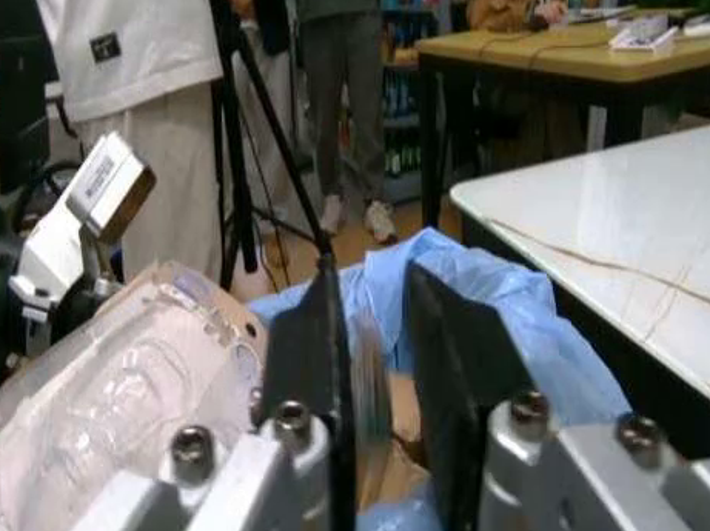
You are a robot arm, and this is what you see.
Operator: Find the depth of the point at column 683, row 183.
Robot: 46.3 cm
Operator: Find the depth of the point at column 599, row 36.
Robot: 146.7 cm
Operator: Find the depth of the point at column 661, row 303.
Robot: 31.9 cm
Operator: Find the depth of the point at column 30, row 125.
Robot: 185.7 cm
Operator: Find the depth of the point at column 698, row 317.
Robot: 30.3 cm
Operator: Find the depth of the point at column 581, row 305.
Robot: 35.1 cm
